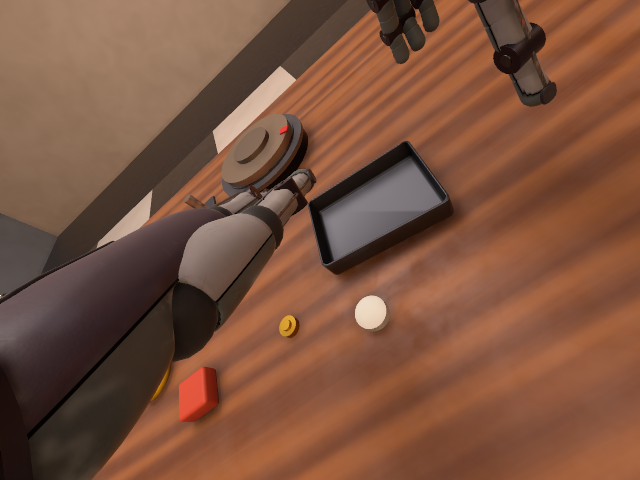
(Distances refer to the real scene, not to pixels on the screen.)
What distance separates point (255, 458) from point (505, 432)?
245 mm

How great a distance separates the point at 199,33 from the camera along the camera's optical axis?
4.013 meters

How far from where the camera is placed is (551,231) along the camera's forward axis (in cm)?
25.8

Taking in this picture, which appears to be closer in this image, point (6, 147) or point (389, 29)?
point (389, 29)

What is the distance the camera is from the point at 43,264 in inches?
180.80

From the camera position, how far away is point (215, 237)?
0.095 metres

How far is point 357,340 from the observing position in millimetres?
309

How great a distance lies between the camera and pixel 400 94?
0.472 metres

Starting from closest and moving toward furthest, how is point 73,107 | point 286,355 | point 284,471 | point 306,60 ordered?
point 284,471 → point 286,355 → point 306,60 → point 73,107

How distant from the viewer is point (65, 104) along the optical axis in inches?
157.44

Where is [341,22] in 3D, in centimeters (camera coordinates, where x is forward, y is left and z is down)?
(266.7, -19.9, -201.0)

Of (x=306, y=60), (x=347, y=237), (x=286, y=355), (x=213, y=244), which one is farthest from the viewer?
(x=306, y=60)

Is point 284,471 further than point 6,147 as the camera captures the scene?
No

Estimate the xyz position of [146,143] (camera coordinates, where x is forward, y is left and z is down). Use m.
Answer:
(4.655, 2.799, -1.557)

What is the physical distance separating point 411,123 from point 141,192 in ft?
13.160

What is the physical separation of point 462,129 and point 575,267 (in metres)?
0.211

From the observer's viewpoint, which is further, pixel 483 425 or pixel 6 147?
pixel 6 147

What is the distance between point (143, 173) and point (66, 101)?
1.441 meters

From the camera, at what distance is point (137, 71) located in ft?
13.260

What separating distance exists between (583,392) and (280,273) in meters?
0.334

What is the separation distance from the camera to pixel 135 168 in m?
4.391

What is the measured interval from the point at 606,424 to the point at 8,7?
219.84 inches

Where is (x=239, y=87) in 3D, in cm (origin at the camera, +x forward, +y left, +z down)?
(349.0, 97.4, -184.4)
